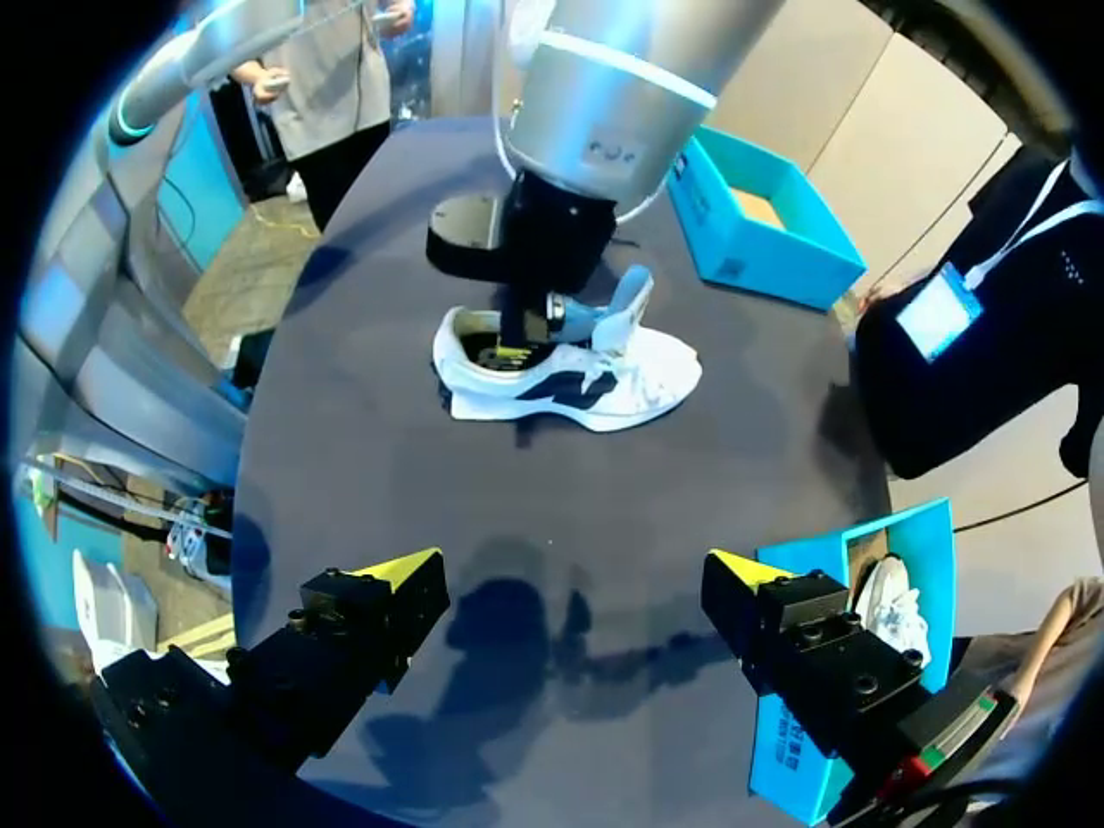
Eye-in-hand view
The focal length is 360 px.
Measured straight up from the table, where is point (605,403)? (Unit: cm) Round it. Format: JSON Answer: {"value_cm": 4}
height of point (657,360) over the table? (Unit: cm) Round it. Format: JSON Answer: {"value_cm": 6}
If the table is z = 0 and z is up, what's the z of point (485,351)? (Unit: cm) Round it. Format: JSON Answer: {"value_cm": 6}
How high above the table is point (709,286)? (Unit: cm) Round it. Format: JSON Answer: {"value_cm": 0}
